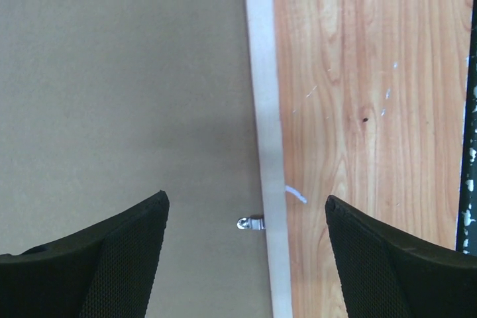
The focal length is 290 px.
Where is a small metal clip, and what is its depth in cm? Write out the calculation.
Pixel: (248, 223)
Edges: (237, 222), (264, 222)
Size in the image = 264 − 237 = 27 px
True size ≈ 1.9 cm
Distance from the camera = focal length × true size ÷ size in the image = 290 × 1.9 ÷ 27 = 20.4 cm
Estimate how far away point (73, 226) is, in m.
0.21
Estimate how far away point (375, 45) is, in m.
0.16
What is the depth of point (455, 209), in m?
0.18
